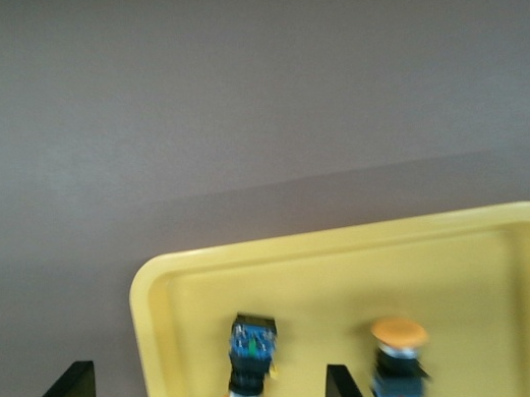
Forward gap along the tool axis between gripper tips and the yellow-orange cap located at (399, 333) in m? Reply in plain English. 0.13 m forward.
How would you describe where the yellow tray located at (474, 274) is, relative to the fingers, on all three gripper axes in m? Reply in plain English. I'd say 0.20 m right, 0.01 m up and 0.15 m forward.
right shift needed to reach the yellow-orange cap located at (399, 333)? yep
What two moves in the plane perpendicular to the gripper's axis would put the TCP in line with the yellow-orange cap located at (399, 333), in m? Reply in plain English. Aligning the claw with the yellow-orange cap located at (399, 333) in the end effector's frame takes 0.13 m right and 0.03 m down.
